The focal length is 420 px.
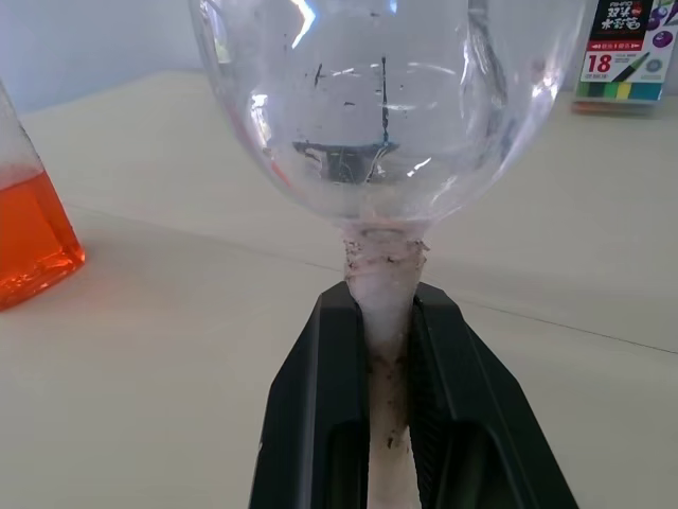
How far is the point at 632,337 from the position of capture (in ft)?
0.530

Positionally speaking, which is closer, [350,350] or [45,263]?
[350,350]

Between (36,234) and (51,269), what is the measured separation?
0.020 metres

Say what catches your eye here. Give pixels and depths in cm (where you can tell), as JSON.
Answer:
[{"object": "pen pack", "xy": [625, 48], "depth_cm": 36.7}, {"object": "wine glass", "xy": [381, 117]}]

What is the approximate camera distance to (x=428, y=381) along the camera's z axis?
0.064 metres

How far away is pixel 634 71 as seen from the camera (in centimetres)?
36.6

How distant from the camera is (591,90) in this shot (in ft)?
1.256

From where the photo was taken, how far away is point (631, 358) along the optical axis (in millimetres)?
153

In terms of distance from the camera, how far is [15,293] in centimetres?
21.1

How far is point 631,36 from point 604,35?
2.1 cm

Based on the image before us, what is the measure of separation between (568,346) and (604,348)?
1.3cm

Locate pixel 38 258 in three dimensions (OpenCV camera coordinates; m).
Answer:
(-0.160, 0.002, 0.221)

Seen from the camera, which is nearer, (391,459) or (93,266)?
(391,459)

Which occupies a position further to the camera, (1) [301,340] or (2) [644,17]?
(2) [644,17]

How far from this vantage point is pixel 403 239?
0.075 meters

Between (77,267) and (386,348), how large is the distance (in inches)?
8.52

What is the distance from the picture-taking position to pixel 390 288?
75 millimetres

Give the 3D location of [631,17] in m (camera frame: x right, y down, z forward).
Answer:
(0.261, -0.208, 0.363)
